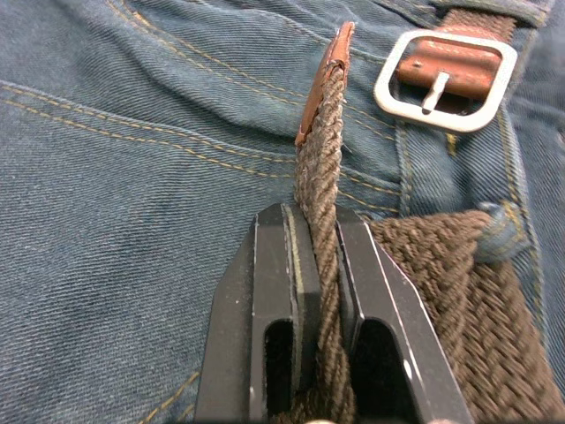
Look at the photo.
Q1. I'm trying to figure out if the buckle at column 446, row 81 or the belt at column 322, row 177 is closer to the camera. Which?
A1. The closer one is the belt.

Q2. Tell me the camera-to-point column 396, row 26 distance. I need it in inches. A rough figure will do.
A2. About 6 inches from the camera.

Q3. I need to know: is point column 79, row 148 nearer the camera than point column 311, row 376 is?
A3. no

